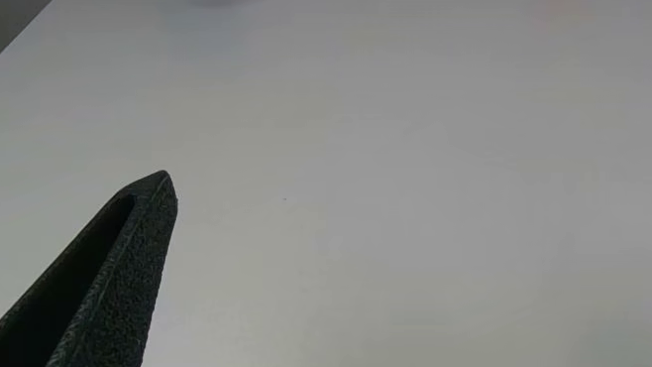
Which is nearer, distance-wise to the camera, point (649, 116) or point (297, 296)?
point (297, 296)

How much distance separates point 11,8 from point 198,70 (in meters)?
0.528

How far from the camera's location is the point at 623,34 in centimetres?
42.6

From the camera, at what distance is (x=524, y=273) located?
266mm

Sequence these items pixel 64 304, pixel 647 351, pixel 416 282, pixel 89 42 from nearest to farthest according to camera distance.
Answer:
pixel 64 304 → pixel 647 351 → pixel 416 282 → pixel 89 42

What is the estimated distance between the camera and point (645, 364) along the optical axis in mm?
226

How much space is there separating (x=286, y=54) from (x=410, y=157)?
5.64 inches

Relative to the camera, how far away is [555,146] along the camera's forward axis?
1.097 ft

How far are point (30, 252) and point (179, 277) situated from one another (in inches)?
2.97

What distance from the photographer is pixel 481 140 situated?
13.57 inches

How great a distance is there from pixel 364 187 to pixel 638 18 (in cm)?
26.8

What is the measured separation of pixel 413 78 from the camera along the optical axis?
0.399 meters

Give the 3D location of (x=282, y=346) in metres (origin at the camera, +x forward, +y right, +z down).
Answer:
(0.249, -0.016, 0.064)

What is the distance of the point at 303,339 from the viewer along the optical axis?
25.1cm

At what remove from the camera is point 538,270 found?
0.267 metres

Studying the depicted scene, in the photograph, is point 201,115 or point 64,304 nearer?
point 64,304

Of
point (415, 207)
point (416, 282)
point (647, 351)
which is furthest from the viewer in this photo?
point (415, 207)

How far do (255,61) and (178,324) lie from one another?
219 millimetres

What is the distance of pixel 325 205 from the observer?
0.312m

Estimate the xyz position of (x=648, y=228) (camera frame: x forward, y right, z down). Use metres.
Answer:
(0.280, 0.148, 0.021)

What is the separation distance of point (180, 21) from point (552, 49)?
268 millimetres

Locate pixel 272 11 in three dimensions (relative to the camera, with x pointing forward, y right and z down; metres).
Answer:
(0.493, -0.038, -0.129)

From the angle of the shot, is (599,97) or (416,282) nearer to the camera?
(416,282)
